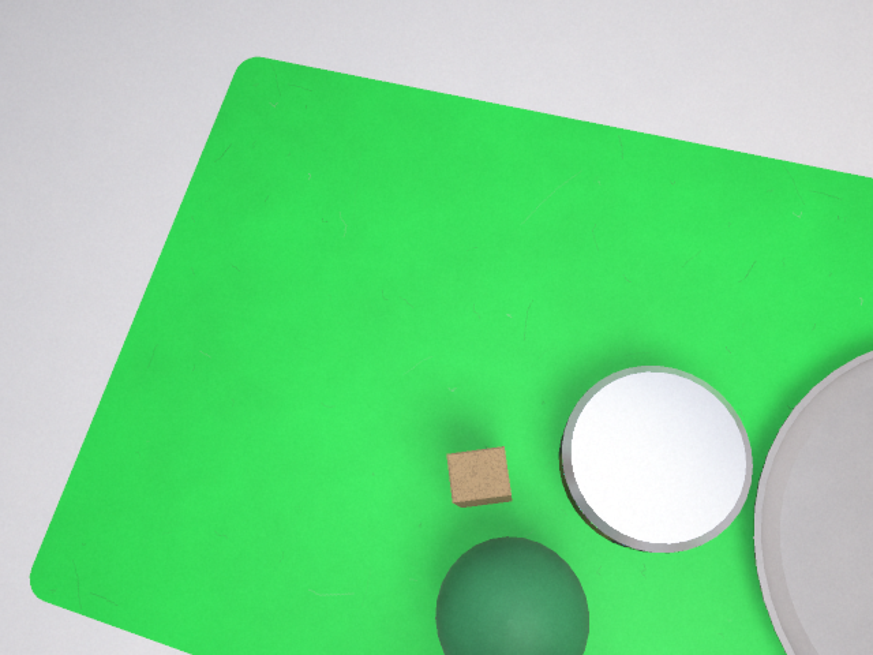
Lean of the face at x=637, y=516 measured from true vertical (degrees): 90
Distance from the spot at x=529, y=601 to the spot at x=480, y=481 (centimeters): 5.2
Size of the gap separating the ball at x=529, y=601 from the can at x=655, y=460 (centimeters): 2.1
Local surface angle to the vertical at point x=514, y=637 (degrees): 81
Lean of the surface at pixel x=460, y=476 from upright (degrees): 90
